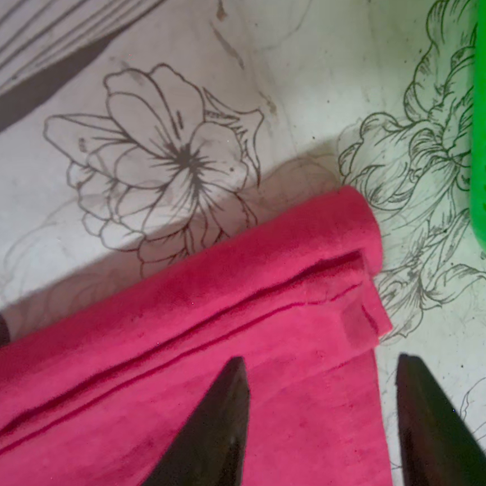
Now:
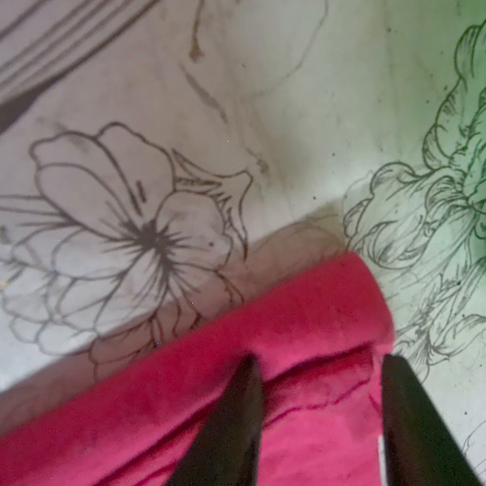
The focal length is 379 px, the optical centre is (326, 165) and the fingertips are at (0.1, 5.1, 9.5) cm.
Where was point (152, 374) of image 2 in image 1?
[186, 272]
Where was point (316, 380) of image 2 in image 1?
[318, 280]
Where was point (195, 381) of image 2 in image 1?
[220, 278]
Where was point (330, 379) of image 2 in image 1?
[329, 279]
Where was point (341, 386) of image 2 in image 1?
[338, 286]
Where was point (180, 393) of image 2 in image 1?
[208, 286]
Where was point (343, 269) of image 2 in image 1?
[339, 195]
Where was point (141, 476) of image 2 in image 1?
[175, 354]
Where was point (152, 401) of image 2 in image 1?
[186, 289]
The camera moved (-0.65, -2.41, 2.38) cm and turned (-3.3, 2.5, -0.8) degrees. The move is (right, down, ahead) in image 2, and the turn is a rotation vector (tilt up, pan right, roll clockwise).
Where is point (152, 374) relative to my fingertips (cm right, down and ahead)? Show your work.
In image 1: (186, 272)
Lens distortion: small
With the camera's turn undone = (186, 272) rotated by (3.3, -2.5, 0.8) degrees = (168, 248)
Parallax in y = 248 - 374 = -126 px
Pixels from centre = 248 - 165 = 83 px
Depth = (focal length * move down - pixels from centre * move ahead) / parallax = (379 * (-2.41) - 83 * 2.38) / (-126) = (-913.39 - 197.54) / (-126) = -1110.93 / (-126) = 8.8 cm
Right of the camera: about -4.0 cm
Down from the camera: about 4.5 cm
From the fingertips = (right, down, depth) - fingertips = (-4.0, 4.5, 8.8) - (0.1, 5.1, 9.5) = (-4.1, -0.6, -0.7) cm
Is that point where the fingertips would close? maybe
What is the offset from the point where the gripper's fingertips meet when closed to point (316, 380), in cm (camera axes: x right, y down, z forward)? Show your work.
In image 1: (318, 280)
Lens distortion: small
With the camera's turn undone = (318, 280) rotated by (3.3, -2.5, 0.8) degrees = (300, 257)
Parallax in y = 257 - 380 = -123 px
Pixels from centre = 257 - 165 = 92 px
Depth = (focal length * move down - pixels from centre * move ahead) / parallax = (379 * (-2.41) - 92 * 2.38) / (-123) = (-913.39 - 218.96) / (-123) = -1132.35 / (-123) = 9.2 cm
Right of the camera: about -0.2 cm
Down from the camera: about 4.9 cm
From the fingertips = (right, down, depth) - fingertips = (-0.2, 4.9, 9.2) - (0.1, 5.1, 9.5) = (-0.3, -0.2, -0.3) cm
Is that point where the fingertips would close? yes
